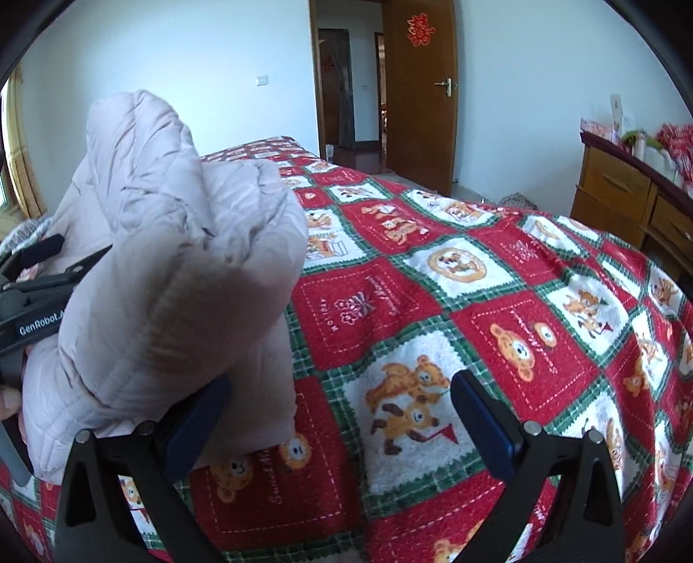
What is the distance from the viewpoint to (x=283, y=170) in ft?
1.76

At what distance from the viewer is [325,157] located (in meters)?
2.18

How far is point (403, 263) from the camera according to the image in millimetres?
234

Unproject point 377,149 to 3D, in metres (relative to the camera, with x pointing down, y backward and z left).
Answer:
(-2.229, -3.569, -0.589)

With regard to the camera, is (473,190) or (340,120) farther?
(340,120)

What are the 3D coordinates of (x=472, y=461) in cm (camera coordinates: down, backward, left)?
(7.5, -9.2, -6.1)

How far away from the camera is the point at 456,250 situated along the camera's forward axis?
0.22m

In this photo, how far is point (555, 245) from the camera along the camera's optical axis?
21.5 centimetres

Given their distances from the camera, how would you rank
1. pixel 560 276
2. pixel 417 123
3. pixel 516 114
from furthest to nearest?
1. pixel 417 123
2. pixel 516 114
3. pixel 560 276

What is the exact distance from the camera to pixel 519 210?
0.964 ft

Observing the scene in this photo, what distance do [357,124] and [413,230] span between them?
4071mm

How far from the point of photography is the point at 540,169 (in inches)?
43.58

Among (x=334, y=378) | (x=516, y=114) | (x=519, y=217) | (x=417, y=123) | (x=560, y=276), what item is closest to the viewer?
(x=334, y=378)

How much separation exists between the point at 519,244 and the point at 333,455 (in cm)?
26.1

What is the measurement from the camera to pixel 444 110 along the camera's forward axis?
1.56m

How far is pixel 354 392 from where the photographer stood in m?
0.15

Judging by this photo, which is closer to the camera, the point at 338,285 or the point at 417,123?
the point at 338,285

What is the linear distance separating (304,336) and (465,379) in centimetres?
11.8

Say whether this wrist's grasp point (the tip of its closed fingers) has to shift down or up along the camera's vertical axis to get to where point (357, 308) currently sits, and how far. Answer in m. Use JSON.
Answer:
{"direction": "up", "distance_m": 0.027}

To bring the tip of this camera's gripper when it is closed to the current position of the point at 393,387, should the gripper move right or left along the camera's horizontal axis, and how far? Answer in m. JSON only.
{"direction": "right", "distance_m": 0.027}

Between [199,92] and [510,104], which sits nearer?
[510,104]

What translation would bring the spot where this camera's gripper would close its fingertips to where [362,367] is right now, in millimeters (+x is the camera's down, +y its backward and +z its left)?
(7, -31, -14)

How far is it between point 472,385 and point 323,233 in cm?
24.1

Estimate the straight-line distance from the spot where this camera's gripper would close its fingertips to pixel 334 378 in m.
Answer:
0.03

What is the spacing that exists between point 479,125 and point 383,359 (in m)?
2.03

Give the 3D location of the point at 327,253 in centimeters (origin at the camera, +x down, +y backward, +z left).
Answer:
(-4.3, -26.4, 1.2)

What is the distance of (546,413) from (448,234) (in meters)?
0.20
